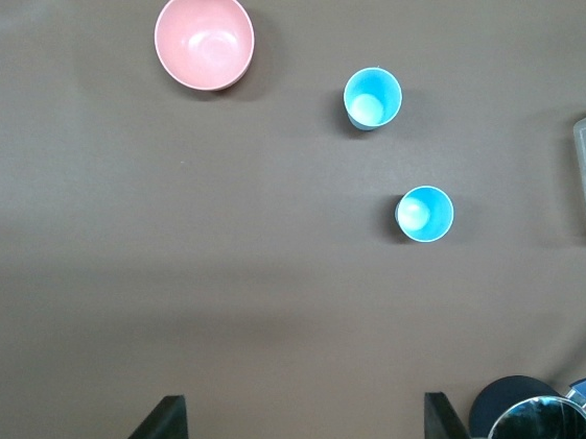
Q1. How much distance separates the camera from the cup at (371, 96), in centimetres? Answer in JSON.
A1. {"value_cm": 60.7}

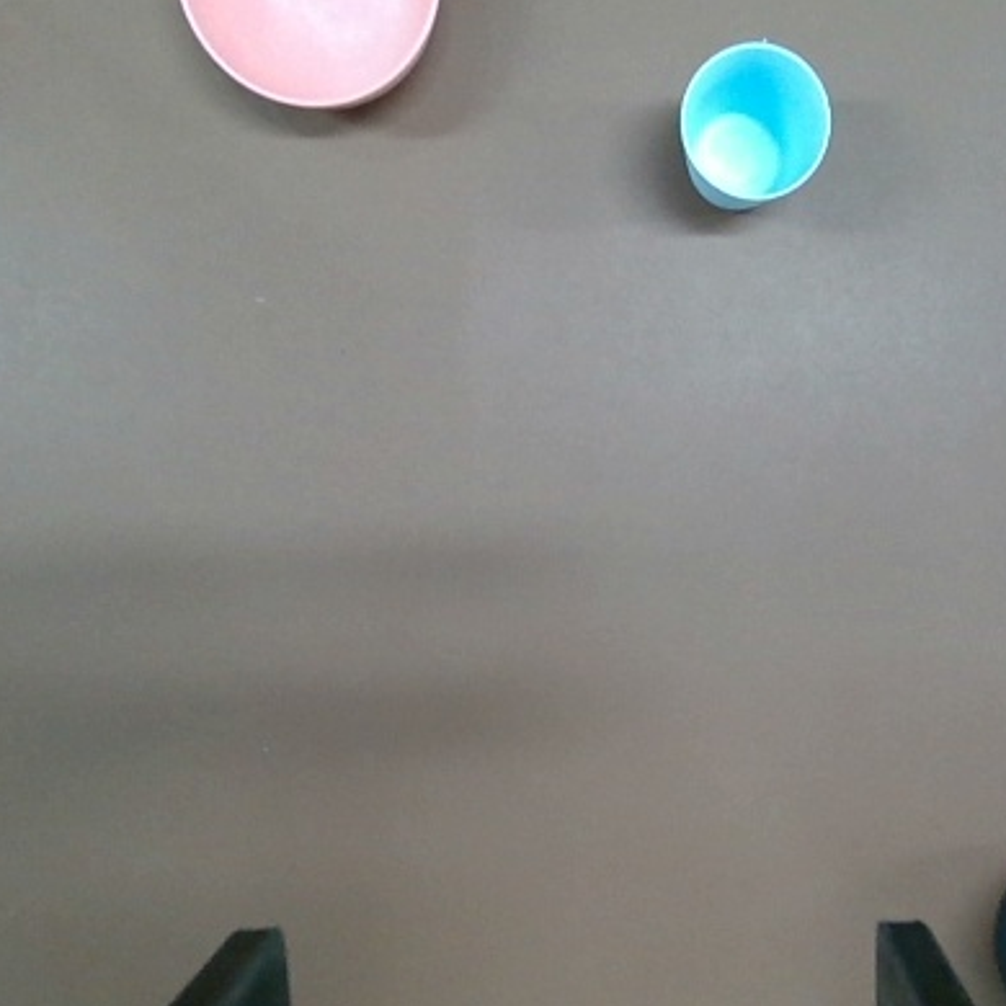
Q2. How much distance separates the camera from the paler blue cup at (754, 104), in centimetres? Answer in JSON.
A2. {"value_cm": 56.5}

